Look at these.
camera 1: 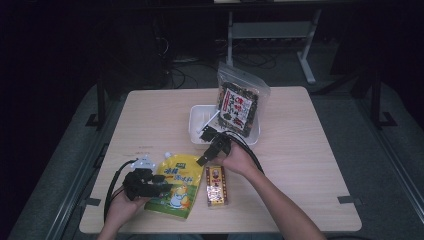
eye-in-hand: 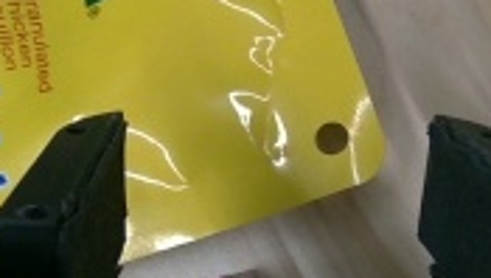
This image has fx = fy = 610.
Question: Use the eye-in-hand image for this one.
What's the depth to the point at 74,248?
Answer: 7.0 cm

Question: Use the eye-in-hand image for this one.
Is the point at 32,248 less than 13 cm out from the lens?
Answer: yes

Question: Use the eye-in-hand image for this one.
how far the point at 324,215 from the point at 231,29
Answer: 4.7 cm

